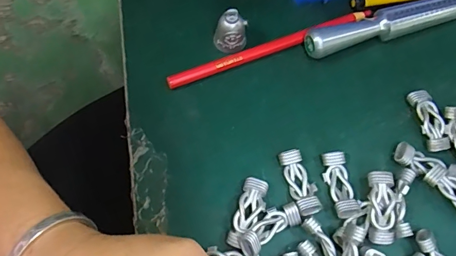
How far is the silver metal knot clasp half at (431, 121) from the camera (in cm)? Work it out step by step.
Opposite edges: (417, 90), (443, 150)
True size ≈ 4.7 cm
Size in pixels = √((443 - 417)² + (150 - 90)²) = 65 px
Focal length ≈ 400 px
Depth = focal length × true size / size in pixels = 400 × 4.7 / 65 = 28.9 cm
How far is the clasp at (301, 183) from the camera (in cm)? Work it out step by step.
Opposite edges: (284, 151), (314, 214)
True size ≈ 4.7 cm
Size in pixels = √((314 - 284)² + (214 - 151)²) = 70 px
Depth = focal length × true size / size in pixels = 400 × 4.7 / 70 = 26.9 cm
